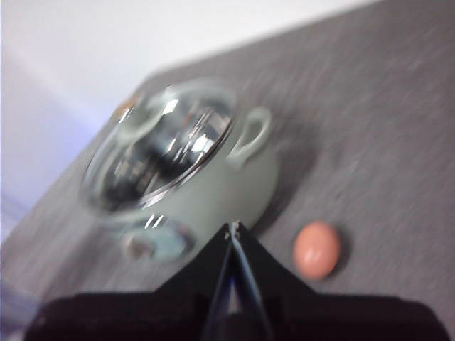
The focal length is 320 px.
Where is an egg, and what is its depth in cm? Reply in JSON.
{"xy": [318, 249], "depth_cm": 31.4}
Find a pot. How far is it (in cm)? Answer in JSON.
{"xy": [214, 181], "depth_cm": 33.6}
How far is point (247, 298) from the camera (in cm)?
9.4
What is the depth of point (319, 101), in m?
0.526
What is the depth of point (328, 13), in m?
0.726
